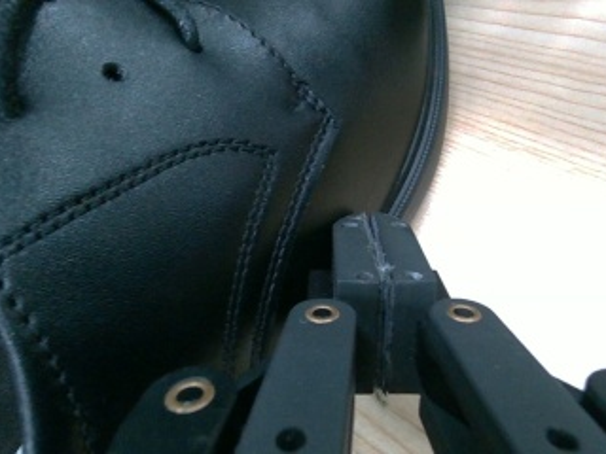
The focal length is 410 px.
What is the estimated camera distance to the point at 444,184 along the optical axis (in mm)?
132

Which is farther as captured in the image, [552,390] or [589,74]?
[589,74]

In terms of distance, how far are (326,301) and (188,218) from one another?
2.9 cm

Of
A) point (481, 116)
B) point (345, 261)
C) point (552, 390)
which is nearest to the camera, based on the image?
point (552, 390)

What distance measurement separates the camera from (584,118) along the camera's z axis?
0.408ft

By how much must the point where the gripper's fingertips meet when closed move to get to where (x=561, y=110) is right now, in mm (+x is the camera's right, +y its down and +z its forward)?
(67, -45, 17)

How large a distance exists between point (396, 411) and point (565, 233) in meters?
0.071

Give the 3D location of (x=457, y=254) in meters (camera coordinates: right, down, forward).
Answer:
(0.048, 0.008, 0.124)

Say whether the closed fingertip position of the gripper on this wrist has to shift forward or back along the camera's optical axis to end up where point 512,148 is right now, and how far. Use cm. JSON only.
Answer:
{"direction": "forward", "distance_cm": 1.8}

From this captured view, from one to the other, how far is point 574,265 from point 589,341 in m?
0.021

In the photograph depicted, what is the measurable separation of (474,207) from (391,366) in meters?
0.068

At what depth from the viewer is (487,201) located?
0.415 feet

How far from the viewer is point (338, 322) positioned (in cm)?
6.9

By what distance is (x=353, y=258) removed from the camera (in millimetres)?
85

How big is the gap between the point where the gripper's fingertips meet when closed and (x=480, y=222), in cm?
4.1

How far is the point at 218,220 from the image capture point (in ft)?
0.251

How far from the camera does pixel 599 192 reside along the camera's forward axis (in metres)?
0.115

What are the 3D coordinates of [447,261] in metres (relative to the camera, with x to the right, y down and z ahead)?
(0.045, 0.011, 0.124)

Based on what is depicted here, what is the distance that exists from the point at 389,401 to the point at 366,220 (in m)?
0.051

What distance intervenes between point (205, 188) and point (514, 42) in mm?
131

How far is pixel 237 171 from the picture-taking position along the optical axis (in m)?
0.078

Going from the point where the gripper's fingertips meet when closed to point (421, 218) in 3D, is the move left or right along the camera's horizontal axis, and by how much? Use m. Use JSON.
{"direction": "right", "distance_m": 0.020}

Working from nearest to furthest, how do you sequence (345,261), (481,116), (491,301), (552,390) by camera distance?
(552,390), (345,261), (491,301), (481,116)

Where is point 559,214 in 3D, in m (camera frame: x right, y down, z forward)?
(0.077, -0.004, 0.117)

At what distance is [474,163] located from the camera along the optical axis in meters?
0.132

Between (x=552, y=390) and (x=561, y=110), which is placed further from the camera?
(x=561, y=110)
